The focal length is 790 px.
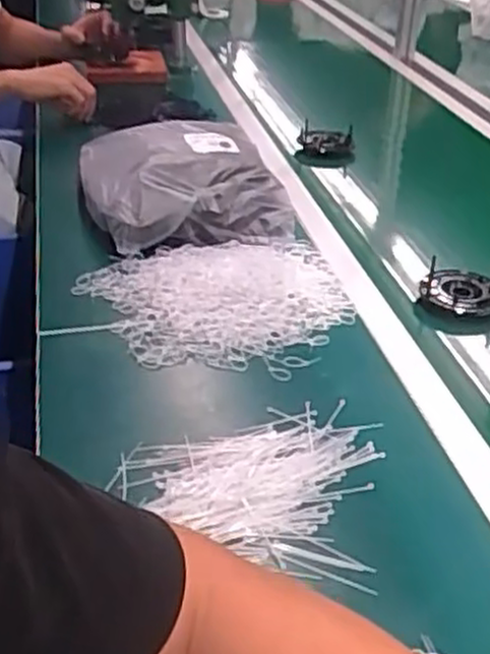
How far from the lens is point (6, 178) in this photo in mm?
1530

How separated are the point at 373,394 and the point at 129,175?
1.501ft

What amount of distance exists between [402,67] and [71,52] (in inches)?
31.93

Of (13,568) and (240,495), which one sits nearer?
(13,568)

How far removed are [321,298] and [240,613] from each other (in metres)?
0.557

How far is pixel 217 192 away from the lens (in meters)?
0.993

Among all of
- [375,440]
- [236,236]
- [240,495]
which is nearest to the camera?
[240,495]

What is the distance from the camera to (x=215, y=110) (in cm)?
144.5

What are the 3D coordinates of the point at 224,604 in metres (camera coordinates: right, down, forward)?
(-0.009, 0.128, 0.362)

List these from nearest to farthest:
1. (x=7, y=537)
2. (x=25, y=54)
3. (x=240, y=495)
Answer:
(x=7, y=537) < (x=240, y=495) < (x=25, y=54)

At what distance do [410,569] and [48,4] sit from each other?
8.031 feet

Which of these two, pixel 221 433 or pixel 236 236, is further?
pixel 236 236

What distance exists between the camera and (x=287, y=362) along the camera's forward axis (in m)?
0.797

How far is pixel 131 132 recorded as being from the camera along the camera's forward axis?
1131 millimetres

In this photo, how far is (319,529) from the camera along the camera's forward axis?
0.604 metres

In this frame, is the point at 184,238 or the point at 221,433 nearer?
the point at 221,433

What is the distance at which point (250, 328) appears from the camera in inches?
32.78

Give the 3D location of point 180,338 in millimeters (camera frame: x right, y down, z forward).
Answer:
(-66, 12, 820)

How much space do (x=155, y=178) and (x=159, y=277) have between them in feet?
0.496

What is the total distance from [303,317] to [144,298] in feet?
0.579

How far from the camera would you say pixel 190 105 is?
4.813ft

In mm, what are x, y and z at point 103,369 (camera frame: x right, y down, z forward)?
(-140, 43, 791)

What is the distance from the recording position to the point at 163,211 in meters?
0.979
